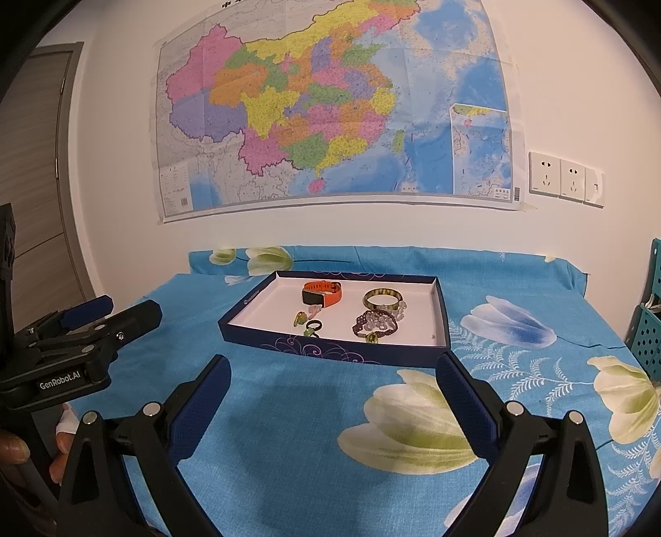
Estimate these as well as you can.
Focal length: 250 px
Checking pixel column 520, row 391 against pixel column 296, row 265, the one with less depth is pixel column 520, row 391.
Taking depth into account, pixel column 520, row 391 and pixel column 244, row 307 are 39.4 cm apart.
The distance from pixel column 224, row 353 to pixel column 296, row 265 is 28.9 cm.
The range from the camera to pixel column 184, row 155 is 53.2 cm.
